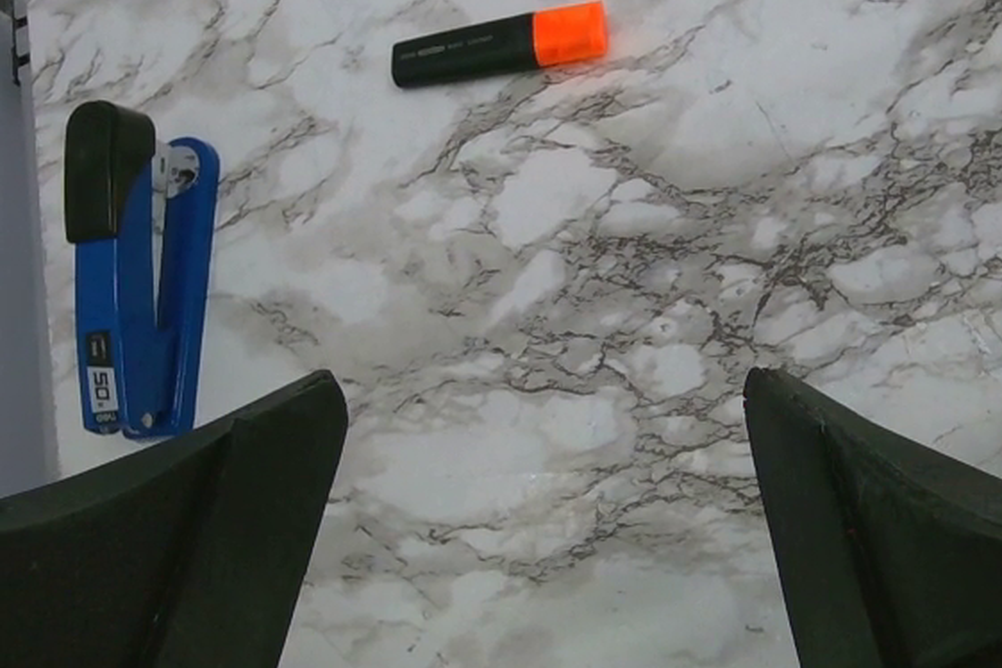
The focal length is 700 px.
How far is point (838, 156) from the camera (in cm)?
29.4
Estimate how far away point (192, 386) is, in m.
0.324
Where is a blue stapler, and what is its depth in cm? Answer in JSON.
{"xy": [140, 195], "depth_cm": 31.2}
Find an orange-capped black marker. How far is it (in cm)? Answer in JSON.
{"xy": [565, 34], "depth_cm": 31.8}
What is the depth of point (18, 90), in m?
0.430
